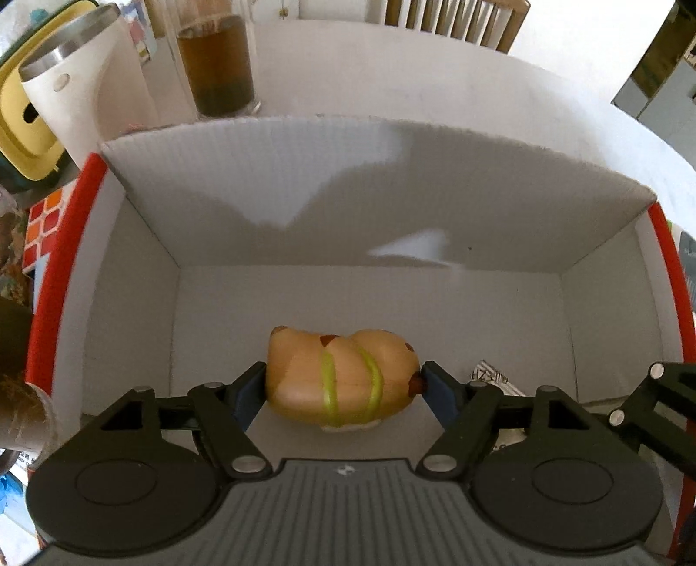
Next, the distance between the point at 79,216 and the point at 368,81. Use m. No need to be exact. Somewhere around 0.29m.
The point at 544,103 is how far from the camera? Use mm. Approximately 305mm.
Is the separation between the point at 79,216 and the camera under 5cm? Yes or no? No.
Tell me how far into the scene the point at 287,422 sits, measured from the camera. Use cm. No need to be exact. I'd estimate 16cm.
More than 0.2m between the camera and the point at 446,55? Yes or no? Yes.
